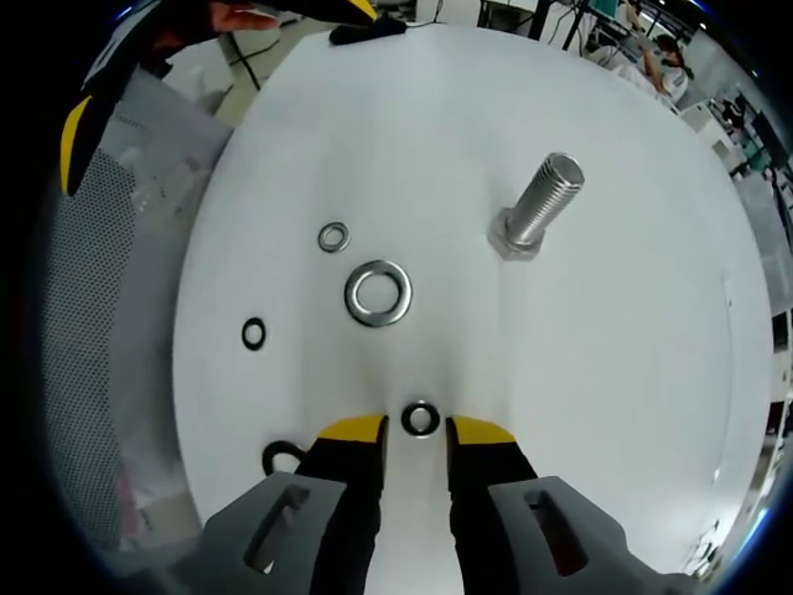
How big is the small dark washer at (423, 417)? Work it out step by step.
True size ≈ 1.9 cm
Opposite edges: (401, 423), (439, 414)
Apparent size = √((439 - 401)² + (423 - 414)²) = 39 px
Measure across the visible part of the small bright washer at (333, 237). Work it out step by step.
True size ≈ 2.0 cm
Opposite edges: (318, 245), (348, 230)
Apparent size = √((348 - 318)² + (245 - 230)²) = 34 px
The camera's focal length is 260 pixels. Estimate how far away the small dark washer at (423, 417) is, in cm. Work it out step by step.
Distance = focal length × true size / apparent size = 260 × 1.9 / 39 = 12.7 cm
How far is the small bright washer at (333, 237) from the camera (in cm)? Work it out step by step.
Distance = focal length × true size / apparent size = 260 × 2.0 / 34 = 15.3 cm
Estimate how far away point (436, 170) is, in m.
0.156
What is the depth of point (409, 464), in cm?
11.8
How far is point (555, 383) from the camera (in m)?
0.126
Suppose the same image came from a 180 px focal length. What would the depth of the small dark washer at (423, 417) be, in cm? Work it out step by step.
Distance = focal length × true size / apparent size = 180 × 1.9 / 39 = 8.8 cm
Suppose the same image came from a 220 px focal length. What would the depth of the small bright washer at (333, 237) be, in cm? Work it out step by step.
Distance = focal length × true size / apparent size = 220 × 2.0 / 34 = 12.9 cm
